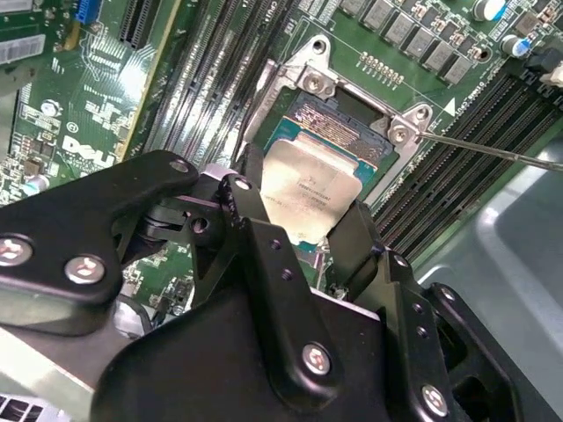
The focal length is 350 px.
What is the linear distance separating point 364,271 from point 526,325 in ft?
0.26

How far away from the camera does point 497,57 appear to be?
14.7 cm

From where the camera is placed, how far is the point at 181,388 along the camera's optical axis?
0.177ft

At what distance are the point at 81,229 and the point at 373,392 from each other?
0.07 metres

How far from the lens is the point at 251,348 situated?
6.6cm

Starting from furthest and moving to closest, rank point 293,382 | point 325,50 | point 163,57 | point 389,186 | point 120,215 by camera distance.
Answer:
point 389,186 → point 325,50 → point 163,57 → point 120,215 → point 293,382

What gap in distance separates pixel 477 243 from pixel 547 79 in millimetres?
83

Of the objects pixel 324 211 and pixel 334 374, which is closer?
pixel 334 374

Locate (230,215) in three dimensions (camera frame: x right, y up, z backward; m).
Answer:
(-0.014, -0.002, -0.100)

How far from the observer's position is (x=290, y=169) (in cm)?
14.1

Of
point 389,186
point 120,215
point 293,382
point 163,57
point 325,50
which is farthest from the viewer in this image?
point 389,186

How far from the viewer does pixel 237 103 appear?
0.16 metres

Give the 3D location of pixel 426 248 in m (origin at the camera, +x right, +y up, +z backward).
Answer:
(0.085, -0.023, -0.201)

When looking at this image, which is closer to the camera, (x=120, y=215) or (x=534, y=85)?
(x=120, y=215)

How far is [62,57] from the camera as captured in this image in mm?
149

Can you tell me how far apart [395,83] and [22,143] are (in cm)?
18.1

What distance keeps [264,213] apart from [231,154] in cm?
7.6

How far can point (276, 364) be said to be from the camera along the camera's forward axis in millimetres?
61

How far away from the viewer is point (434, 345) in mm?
83

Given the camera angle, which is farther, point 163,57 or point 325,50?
point 325,50

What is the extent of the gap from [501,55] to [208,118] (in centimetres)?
13.0

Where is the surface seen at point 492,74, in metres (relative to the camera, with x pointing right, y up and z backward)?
(0.093, 0.059, -0.151)

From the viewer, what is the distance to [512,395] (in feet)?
0.27
